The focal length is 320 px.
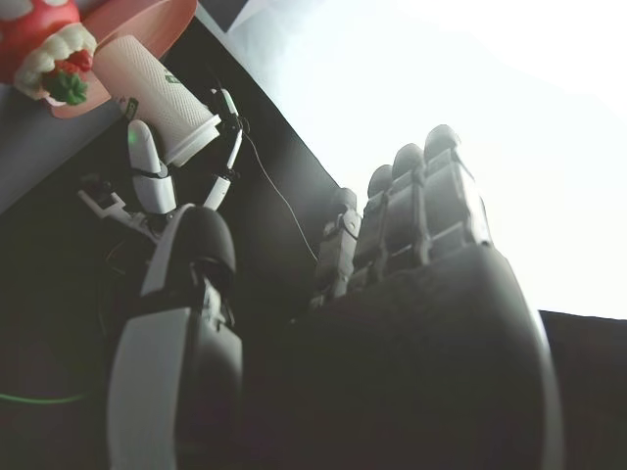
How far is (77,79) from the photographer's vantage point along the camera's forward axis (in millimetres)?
193
